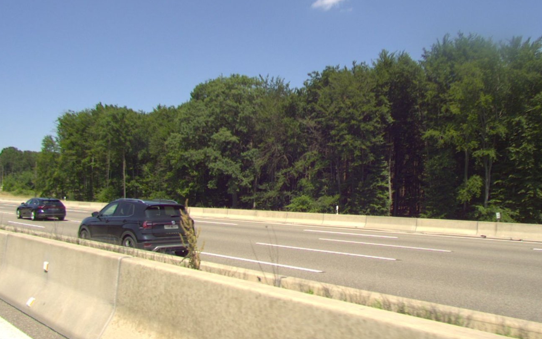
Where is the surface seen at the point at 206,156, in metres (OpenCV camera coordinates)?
(-10.47, -2.02, 69.33)

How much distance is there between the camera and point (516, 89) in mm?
45150

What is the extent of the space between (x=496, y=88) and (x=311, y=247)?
134ft

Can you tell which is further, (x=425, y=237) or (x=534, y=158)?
(x=534, y=158)

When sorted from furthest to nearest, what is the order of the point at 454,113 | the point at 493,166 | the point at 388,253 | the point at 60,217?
the point at 493,166 → the point at 454,113 → the point at 60,217 → the point at 388,253

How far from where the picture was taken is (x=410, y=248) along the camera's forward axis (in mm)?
15249

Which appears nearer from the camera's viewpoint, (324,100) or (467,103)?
(467,103)

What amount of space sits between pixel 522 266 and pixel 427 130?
51.1 m

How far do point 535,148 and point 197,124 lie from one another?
44.9 m

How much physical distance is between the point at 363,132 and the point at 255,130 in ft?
53.6

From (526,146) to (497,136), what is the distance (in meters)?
3.32

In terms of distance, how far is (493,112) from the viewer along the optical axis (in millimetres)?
51172

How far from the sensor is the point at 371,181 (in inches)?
2287

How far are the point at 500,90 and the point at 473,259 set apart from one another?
41.0 metres

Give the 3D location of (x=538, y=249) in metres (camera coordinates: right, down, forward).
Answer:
(10.52, 3.05, 15.85)

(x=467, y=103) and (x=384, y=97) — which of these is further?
(x=384, y=97)

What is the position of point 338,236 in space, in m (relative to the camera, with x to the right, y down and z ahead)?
(3.43, 3.31, 21.06)

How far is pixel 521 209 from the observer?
46.3m

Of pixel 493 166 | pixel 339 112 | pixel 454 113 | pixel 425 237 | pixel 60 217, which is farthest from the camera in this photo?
pixel 339 112

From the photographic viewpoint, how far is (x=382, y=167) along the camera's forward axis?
57.6 metres

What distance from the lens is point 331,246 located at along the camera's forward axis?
15724 mm

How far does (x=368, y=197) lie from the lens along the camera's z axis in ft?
188

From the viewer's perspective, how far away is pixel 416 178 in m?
70.5
